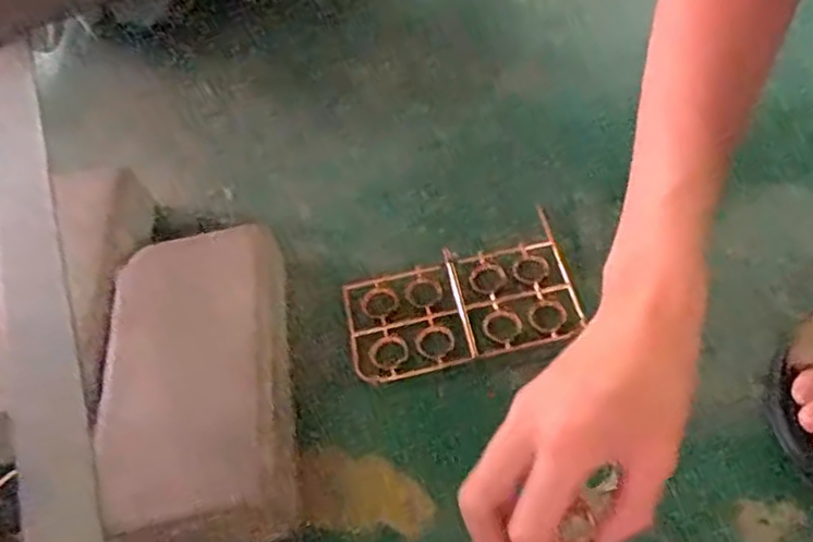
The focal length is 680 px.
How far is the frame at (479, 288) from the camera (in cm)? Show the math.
Endpoints: (349, 353), (570, 271)
Physical size ≈ 17.7 cm
Size in the image = √((570 − 349)² + (353 − 271)²) = 236 px
Distance from the camera = focal length × physical size ÷ size in the image = 680 × 17.7 ÷ 236 = 51.0 cm
